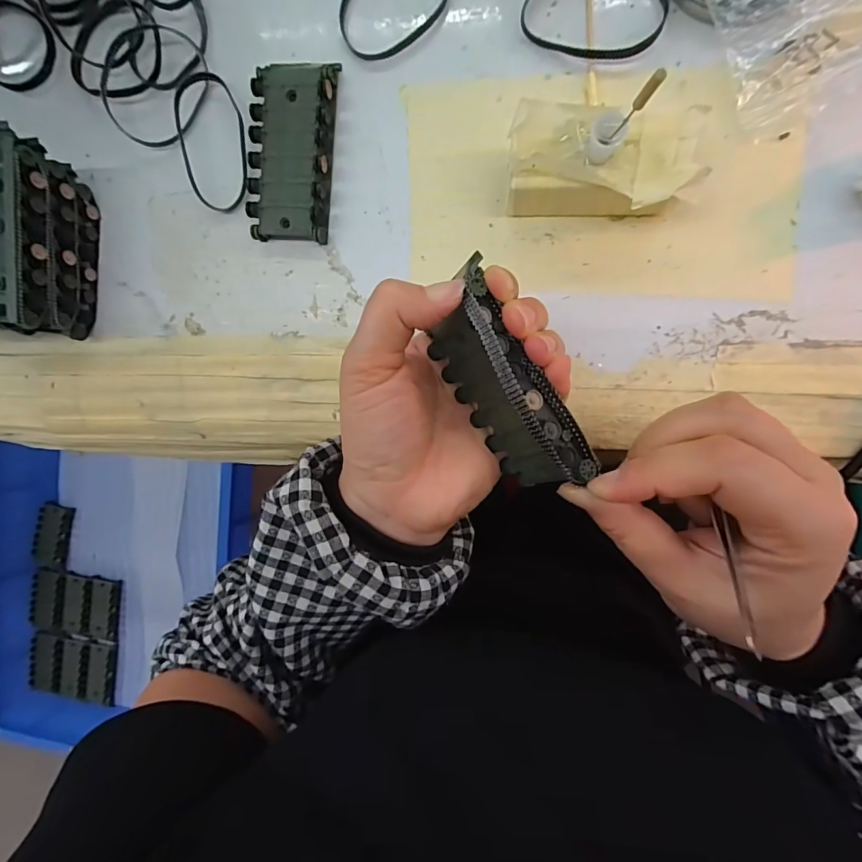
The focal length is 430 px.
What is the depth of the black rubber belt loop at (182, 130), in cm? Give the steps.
Opposite edges: (200, 71), (225, 214)
Real size ~ 8.2 cm
Apparent size = sqrt((225 - 200)**2 + (214 - 71)**2) = 145 px
Depth = focal length * real size / apparent size = 430 * 8.2 / 145 = 24.3 cm
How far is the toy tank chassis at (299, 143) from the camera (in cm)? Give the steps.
Opposite edges: (296, 64), (288, 240)
Real size ~ 9.8 cm
Apparent size = sqrt((296 - 288)**2 + (240 - 64)**2) = 176 px
Depth = focal length * real size / apparent size = 430 * 9.8 / 176 = 23.9 cm
